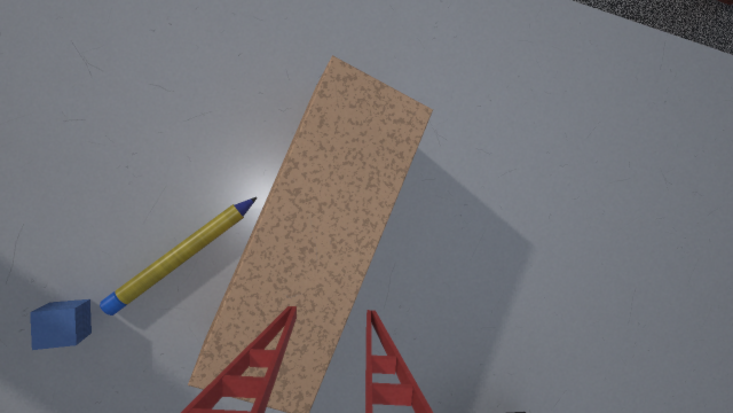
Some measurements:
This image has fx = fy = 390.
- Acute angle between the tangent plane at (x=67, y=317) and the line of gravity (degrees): 90°
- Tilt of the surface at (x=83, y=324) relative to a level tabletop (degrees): 90°
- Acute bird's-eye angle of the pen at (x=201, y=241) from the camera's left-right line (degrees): 37°
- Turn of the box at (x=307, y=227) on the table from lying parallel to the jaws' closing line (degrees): 70°
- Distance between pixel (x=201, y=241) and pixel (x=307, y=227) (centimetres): 7.4 centimetres
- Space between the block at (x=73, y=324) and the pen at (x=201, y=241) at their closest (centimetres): 0.7 centimetres
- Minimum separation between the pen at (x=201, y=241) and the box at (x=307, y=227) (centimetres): 0.5 centimetres
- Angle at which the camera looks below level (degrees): 74°
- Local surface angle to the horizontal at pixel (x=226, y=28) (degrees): 0°
